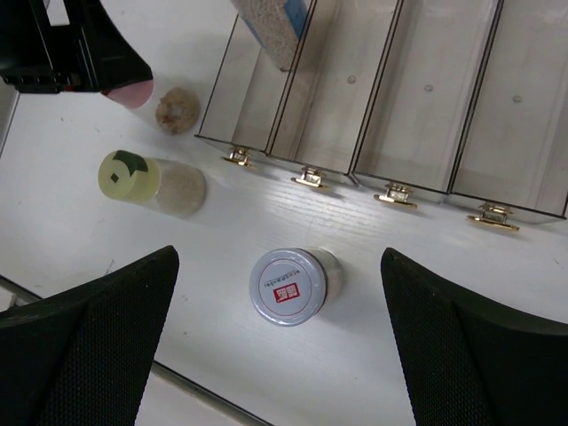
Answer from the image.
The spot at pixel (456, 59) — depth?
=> That's 34.0 centimeters.
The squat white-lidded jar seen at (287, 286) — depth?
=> That's 27.3 centimeters.
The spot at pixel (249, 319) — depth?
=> That's 38.0 centimeters.
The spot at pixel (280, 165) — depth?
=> That's 37.9 centimeters.
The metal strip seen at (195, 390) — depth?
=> That's 39.3 centimeters.
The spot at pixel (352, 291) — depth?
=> That's 34.9 centimeters.
